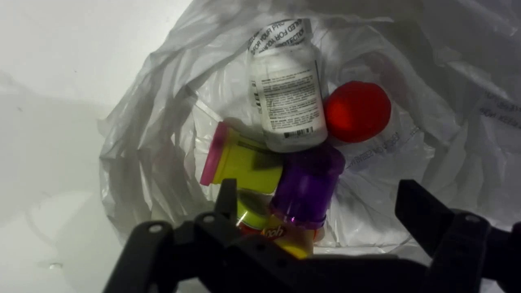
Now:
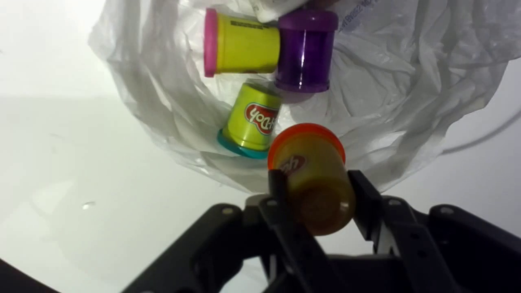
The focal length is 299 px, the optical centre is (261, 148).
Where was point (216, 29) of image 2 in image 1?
[221, 146]
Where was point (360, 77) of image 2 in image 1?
[357, 214]
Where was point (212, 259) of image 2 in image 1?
on the gripper
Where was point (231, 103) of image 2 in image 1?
hidden
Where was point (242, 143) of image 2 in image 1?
hidden
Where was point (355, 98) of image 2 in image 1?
[348, 232]
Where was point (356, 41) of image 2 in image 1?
[360, 181]
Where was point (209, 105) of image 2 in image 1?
[199, 201]
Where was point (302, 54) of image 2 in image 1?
[300, 189]
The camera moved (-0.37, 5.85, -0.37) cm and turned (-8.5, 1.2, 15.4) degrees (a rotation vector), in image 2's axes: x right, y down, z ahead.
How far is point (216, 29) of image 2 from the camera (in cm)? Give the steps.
In image 1: (221, 146)
Lens distortion: small
Corrected for the turn = (221, 146) rotated by (8.5, -1.2, -15.4) degrees = (209, 113)
Disparity in y = 113 − 29 = 84 px
Pixels from centre = 113 − 148 = -35 px
Depth = (focal length × move down − pixels from centre × move ahead) ÷ disparity = (299 × 5.85 − (-35) × (-0.37)) ÷ 84 = (1749.15 − 12.95) ÷ 84 = 1736.2 ÷ 84 = 20.7 cm
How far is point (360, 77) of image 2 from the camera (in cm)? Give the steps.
In image 1: (357, 214)
Lens distortion: small
Corrected for the turn = (357, 214) rotated by (8.5, -1.2, -15.4) degrees = (357, 143)
Disparity in y = 143 − 77 = 66 px
Pixels from centre = 143 − 148 = -5 px
Depth = (focal length × move down − pixels from centre × move ahead) ÷ disparity = (299 × 5.85 − (-5) × (-0.37)) ÷ 66 = (1749.15 − 1.85) ÷ 66 = 1747.3 ÷ 66 = 26.5 cm
